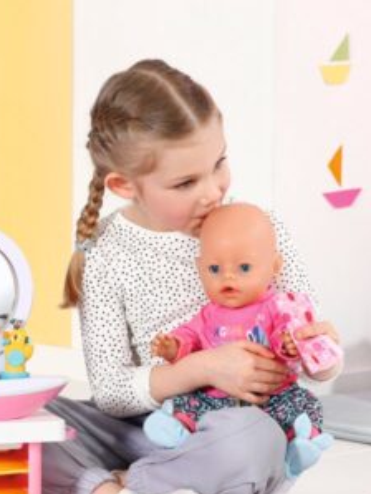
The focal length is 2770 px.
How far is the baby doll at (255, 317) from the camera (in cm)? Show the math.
Edge pixels: (223, 206), (294, 477)
Actual size ~ 37.2 cm
Size in the image = sqrt((294 - 223)**2 + (477 - 206)**2) = 280 px
Distance = focal length * actual size / size in the image = 2770 * 37.2 / 280 = 368.0 cm
